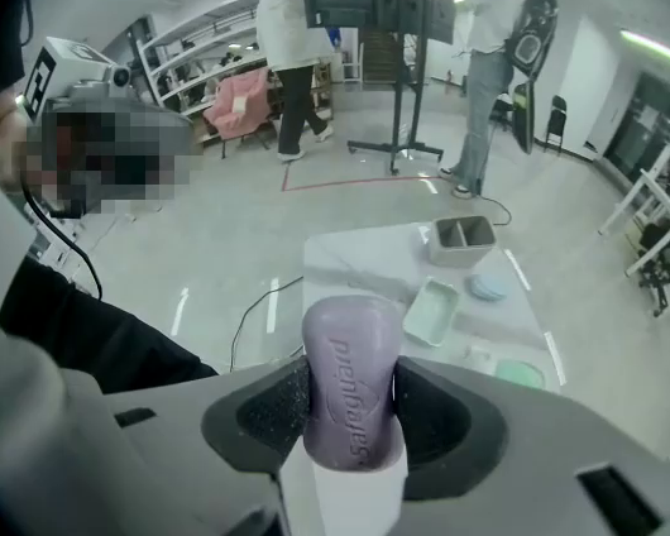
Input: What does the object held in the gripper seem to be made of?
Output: It seems to be made of soap.
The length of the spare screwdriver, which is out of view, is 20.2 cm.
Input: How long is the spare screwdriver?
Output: The spare screwdriver is 20.2 cm long.
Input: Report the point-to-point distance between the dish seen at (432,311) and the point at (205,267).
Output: My estimate is 1263 millimeters.
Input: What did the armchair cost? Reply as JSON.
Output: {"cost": null, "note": "The photo can't show what the armchair cost."}
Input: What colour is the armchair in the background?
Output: The armchair is pink.
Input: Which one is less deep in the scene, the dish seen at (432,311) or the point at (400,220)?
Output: The closer one is the dish seen at (432,311).
